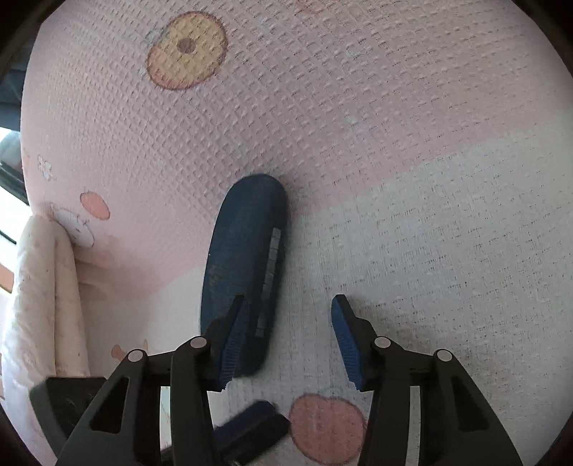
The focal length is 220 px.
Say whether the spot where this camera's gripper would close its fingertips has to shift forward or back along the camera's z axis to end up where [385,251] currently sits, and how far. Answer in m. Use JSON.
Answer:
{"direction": "back", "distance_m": 0.020}

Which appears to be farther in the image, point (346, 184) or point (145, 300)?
point (145, 300)

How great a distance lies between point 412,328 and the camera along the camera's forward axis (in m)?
0.086

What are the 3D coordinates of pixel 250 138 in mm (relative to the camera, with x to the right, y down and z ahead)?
(-26, -71, 138)

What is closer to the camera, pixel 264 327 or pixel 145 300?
pixel 264 327

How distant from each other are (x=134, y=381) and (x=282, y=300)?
0.102 meters

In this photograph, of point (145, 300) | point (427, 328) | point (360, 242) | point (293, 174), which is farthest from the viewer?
point (145, 300)

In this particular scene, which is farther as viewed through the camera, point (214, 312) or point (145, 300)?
point (145, 300)

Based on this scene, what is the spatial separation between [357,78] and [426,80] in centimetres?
4.2

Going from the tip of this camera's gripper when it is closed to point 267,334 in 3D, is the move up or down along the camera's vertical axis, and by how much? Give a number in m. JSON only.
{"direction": "down", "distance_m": 0.024}

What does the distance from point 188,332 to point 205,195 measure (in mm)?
157

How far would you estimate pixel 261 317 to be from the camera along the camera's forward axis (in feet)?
0.436

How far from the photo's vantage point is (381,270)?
0.107 meters

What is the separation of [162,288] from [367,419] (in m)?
0.349

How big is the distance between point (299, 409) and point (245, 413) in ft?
0.176

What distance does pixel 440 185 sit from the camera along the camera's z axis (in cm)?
9.7

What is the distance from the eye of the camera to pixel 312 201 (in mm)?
153

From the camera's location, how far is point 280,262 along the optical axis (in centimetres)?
15.2

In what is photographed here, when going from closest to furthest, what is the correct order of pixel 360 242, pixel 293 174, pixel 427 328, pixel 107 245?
pixel 427 328 → pixel 360 242 → pixel 293 174 → pixel 107 245

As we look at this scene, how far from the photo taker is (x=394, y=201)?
114mm

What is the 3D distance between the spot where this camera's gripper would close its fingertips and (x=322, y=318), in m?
0.023

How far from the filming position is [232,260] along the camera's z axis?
5.27 inches

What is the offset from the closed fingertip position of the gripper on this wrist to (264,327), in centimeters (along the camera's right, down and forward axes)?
(-1.6, 1.8, 0.4)

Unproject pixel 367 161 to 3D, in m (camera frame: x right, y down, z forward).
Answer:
(0.049, -0.050, 0.124)

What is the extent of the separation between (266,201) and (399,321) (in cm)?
10.4

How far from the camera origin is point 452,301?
77 millimetres

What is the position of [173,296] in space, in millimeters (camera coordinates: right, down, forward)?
(-165, 78, 279)
